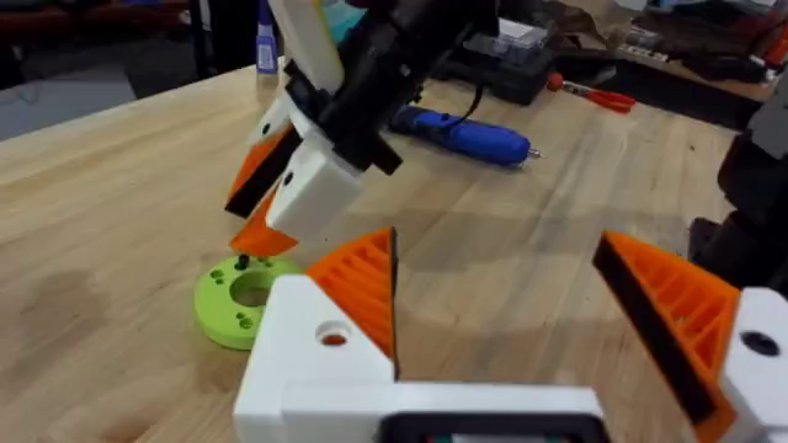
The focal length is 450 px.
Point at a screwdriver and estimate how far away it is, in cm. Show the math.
Location: (490, 143)
Opposite edges: (462, 154), (471, 121)
Size in pixels = √((471 − 462)² + (154 − 121)²) = 34 px
Physical size ≈ 4.5 cm
Distance = focal length × physical size ÷ size in pixels = 450 × 4.5 ÷ 34 = 59.6 cm
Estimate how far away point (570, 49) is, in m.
0.942
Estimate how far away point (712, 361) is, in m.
0.110
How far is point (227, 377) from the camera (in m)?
0.311
